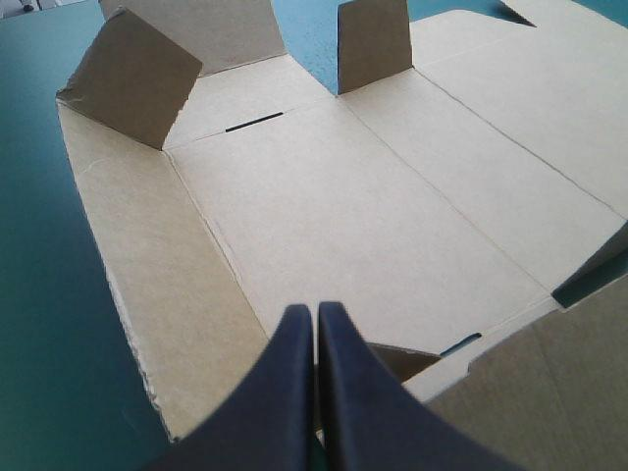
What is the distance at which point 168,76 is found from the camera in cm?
41.4

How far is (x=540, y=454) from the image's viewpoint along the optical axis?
231 millimetres

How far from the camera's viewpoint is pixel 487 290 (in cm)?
33.3

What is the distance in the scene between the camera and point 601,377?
24.1cm

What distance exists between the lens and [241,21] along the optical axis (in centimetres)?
53.8

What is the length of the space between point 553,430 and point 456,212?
0.183m

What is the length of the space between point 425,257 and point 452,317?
51 millimetres

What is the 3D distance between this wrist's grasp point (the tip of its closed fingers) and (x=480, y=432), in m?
0.146

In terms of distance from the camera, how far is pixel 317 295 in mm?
332

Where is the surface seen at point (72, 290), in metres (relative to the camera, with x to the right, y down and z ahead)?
(-0.166, 0.055, 0.340)

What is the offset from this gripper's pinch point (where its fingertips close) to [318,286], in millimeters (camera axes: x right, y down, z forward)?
(4, 21, 218)

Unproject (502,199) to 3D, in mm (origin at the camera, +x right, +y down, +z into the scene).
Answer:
(155, -9, 394)

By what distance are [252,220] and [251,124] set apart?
0.424ft

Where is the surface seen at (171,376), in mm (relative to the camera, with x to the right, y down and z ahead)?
(-65, 77, 227)

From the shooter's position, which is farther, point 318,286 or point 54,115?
point 54,115

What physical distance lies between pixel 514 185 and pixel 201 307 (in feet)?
0.893

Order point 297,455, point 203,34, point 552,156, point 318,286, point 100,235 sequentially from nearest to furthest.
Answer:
point 297,455
point 100,235
point 318,286
point 552,156
point 203,34

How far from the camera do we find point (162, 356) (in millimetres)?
233

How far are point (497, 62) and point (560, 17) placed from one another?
0.152 m

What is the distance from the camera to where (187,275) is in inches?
12.03

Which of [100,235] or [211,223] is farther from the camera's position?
[211,223]

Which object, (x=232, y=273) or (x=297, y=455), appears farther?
(x=232, y=273)

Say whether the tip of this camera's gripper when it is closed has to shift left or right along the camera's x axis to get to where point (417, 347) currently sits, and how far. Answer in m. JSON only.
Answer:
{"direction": "right", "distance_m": 0.065}

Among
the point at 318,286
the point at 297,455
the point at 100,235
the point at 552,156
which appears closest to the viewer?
the point at 297,455

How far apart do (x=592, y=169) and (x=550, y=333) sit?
24.0cm

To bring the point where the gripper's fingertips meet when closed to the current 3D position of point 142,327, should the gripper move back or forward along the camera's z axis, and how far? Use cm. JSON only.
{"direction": "forward", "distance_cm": 12.1}

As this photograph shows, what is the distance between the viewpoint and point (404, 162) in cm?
43.0
